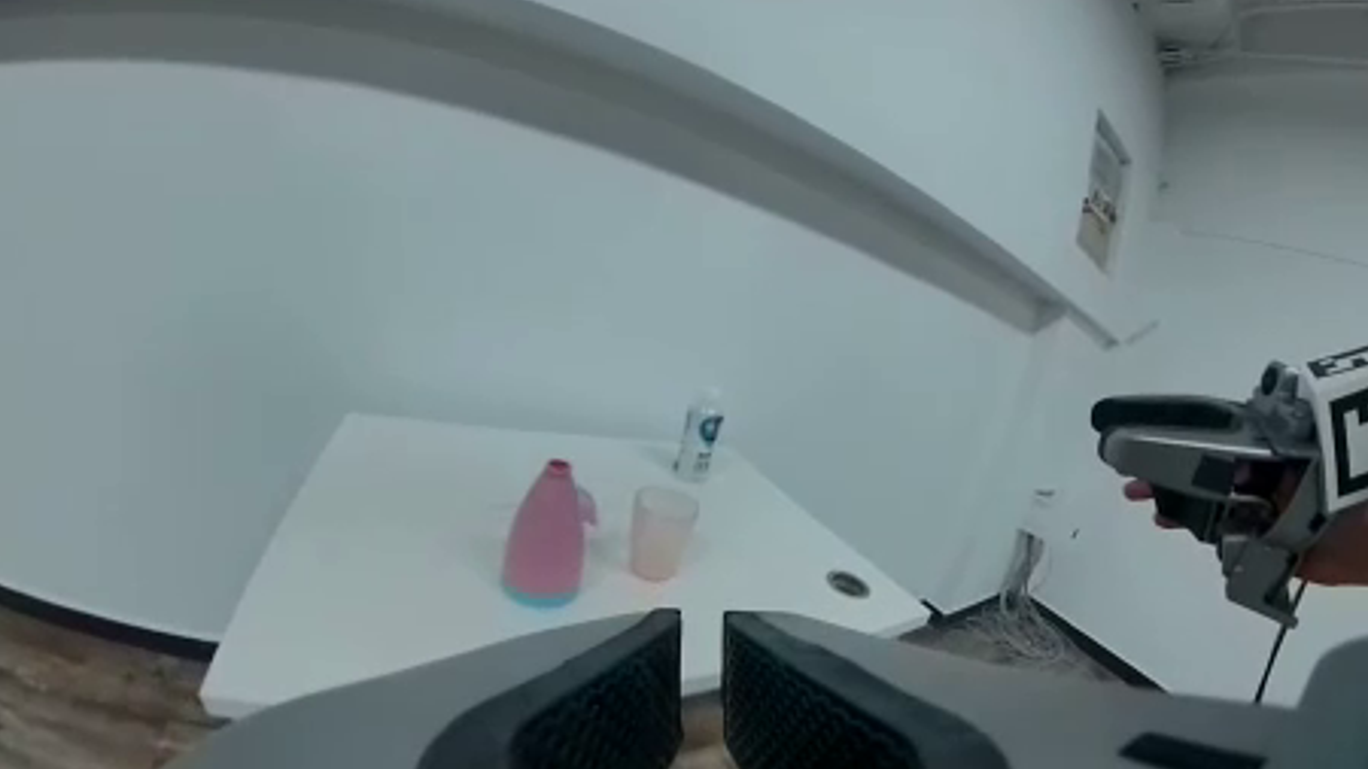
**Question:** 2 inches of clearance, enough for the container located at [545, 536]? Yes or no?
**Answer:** no

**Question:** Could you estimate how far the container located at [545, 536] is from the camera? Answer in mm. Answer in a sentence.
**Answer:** Relative to the camera, the container located at [545, 536] sits at a depth of 428 millimeters.

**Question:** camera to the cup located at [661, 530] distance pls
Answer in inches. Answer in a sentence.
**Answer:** The camera sees the cup located at [661, 530] at a depth of 20 inches.

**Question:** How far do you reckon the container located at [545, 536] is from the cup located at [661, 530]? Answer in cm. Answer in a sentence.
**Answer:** Measured in 3D, the distance from the container located at [545, 536] to the cup located at [661, 530] is 14 centimeters.

